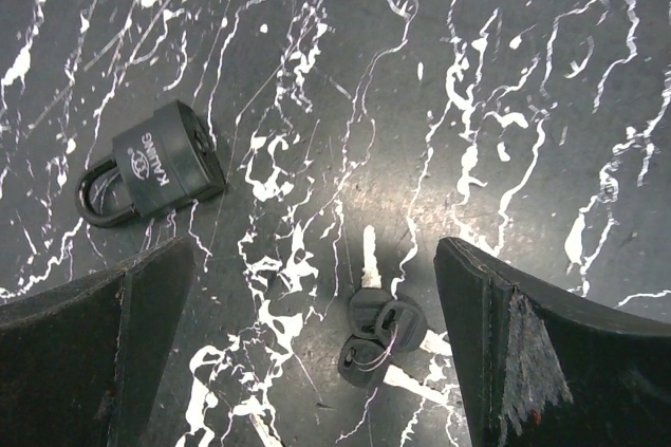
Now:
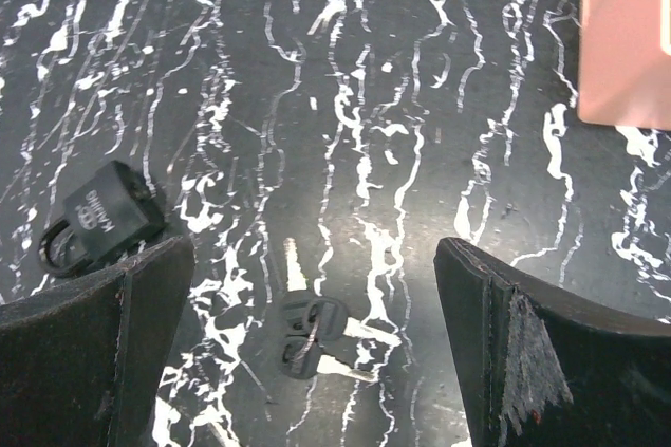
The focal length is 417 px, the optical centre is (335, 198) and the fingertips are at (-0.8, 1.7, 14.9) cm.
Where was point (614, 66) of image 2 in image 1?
out of view
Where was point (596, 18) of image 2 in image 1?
out of view
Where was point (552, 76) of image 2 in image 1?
out of view
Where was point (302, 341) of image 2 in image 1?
[372, 347]
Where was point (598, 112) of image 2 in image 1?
out of view
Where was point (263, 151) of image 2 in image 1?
[352, 118]
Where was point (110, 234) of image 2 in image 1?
[165, 188]
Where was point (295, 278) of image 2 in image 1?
[369, 273]
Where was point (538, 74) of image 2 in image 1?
out of view
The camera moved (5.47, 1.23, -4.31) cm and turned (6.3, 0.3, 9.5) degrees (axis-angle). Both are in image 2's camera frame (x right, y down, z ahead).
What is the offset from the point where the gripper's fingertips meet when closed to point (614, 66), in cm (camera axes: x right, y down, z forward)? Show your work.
Match in image 1: out of view, so can't triangulate
Depth ≈ 23.9 cm
Right of the camera ≈ 16.2 cm
Down from the camera ≈ -7.7 cm
From the fingertips = (right, down, depth) - fingertips = (16.2, -7.7, 23.9) - (-0.8, 1.7, 14.9) = (17.0, -9.4, 9.0) cm
If I closed now, would that point be between the fingertips? no
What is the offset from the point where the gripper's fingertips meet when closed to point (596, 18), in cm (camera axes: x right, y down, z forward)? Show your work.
Match in image 1: out of view, so can't triangulate
Depth ≈ 27.0 cm
Right of the camera ≈ 17.1 cm
Down from the camera ≈ -11.8 cm
From the fingertips = (right, down, depth) - fingertips = (17.1, -11.8, 27.0) - (-0.8, 1.7, 14.9) = (17.9, -13.5, 12.1) cm
If I closed now, would that point be between the fingertips? no
